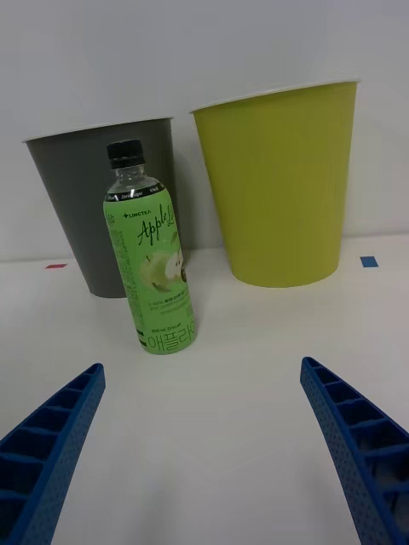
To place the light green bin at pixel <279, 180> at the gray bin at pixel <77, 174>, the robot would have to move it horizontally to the left in the image.
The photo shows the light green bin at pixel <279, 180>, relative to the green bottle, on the right.
